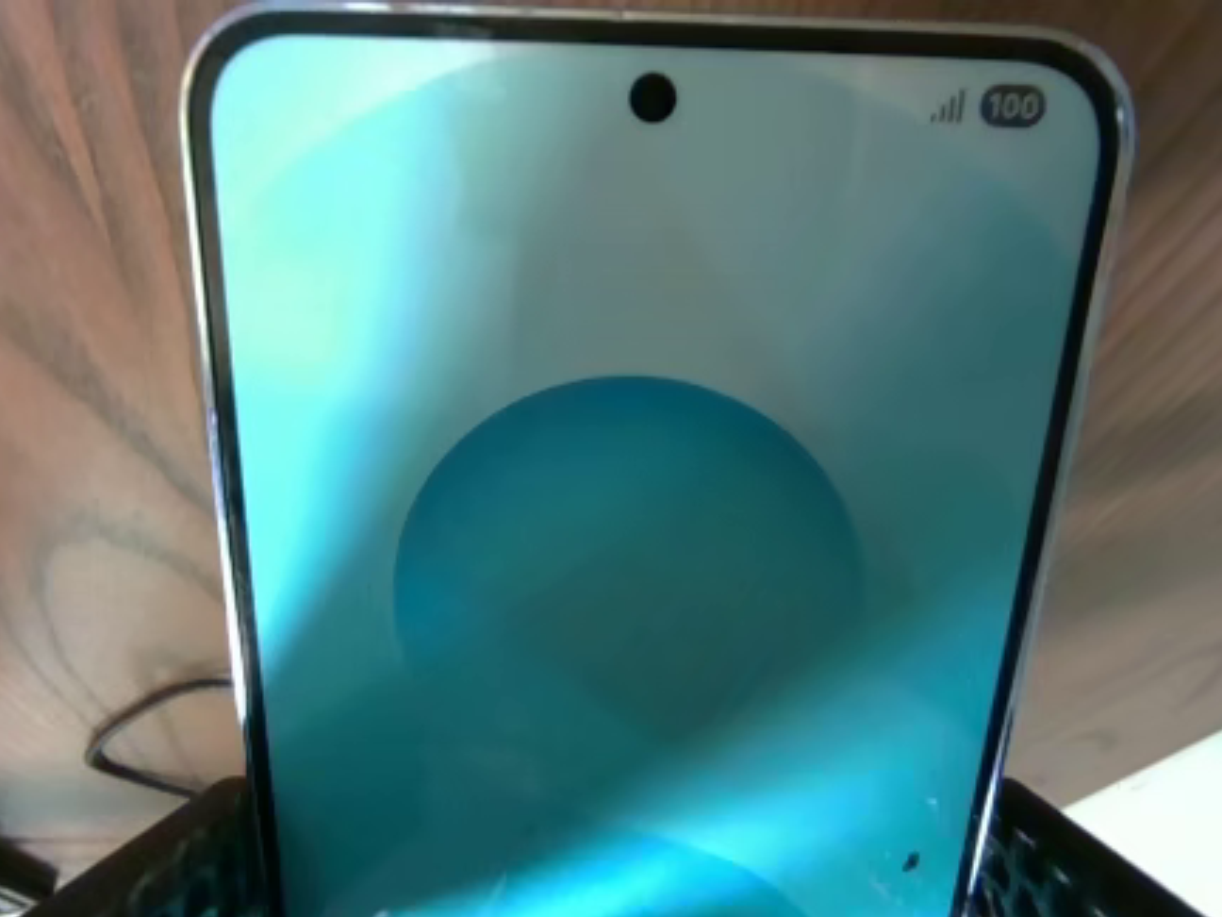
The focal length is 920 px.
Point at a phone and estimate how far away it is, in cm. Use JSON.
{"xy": [649, 273], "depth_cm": 7.1}
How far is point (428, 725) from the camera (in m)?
0.084
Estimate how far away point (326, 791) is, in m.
0.087
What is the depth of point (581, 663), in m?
0.082
